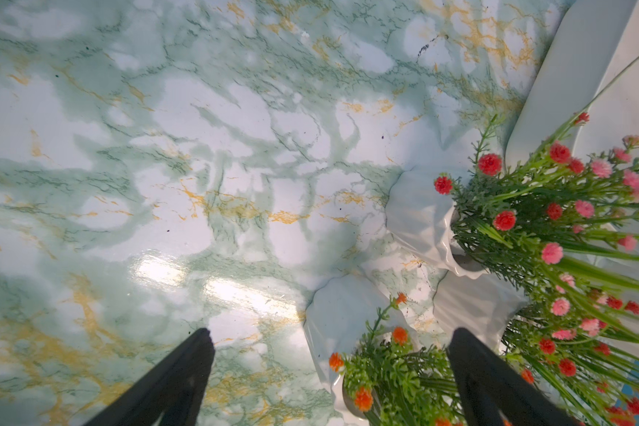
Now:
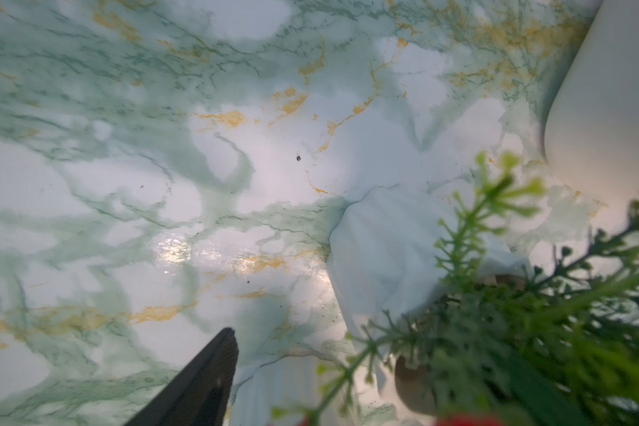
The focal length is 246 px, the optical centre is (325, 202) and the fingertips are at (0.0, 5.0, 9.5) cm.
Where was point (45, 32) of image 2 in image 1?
[291, 47]
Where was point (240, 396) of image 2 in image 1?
[316, 301]
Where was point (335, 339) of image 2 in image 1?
[380, 269]
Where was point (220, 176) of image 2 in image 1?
[343, 137]
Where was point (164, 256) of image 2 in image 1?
[302, 178]
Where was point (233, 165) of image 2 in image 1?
[351, 132]
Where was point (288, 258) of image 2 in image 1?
[365, 199]
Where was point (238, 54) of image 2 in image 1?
[367, 77]
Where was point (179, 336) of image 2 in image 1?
[292, 238]
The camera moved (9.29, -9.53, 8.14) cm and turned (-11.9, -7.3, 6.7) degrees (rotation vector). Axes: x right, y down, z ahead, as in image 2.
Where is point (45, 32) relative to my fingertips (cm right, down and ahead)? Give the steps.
Match in image 1: (291, 47)
Lens distortion: small
Corrected for the turn = (291, 47) rotated by (11.9, 7.3, -6.7) degrees = (296, -29)
Disparity in x = 296 − 45 = 251 px
Pixels from centre = 296 − 325 = -29 px
Depth = (focal length × move right − pixels from centre × move ahead) ÷ disparity = (246 × 9.29 − (-29) × 8.14) ÷ 251 = (2285.34 − (-236.06)) ÷ 251 = 2521.4 ÷ 251 = 10.0 cm
Right of the camera ≈ -11.5 cm
Down from the camera ≈ -6.4 cm
Offset = (right, down, depth) − fingertips = (-11.5, -6.4, 10.0) − (0.0, 5.0, 9.5) = (-11.5, -11.4, 0.5) cm
Between the fingers? no
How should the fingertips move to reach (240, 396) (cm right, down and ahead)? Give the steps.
Match in image 1: (316, 301)
Lens distortion: small
Corrected for the turn = (316, 301) rotated by (11.9, 7.3, -6.7) degrees = (355, 244)
Disparity in y = 244 − 396 = -152 px
Pixels from centre = 244 − 202 = 42 px
Depth = (focal length × move down − pixels from centre × move ahead) ÷ disparity = (246 × (-9.53) − 42 × 8.14) ÷ (-152) = (-2344.38 − 341.88) ÷ (-152) = -2686.26 ÷ (-152) = 17.7 cm
Right of the camera ≈ -6.1 cm
Down from the camera ≈ 13.1 cm
Offset = (right, down, depth) − fingertips = (-6.1, 13.1, 17.7) − (0.0, 5.0, 9.5) = (-6.1, 8.1, 8.2) cm
Between the fingers? no
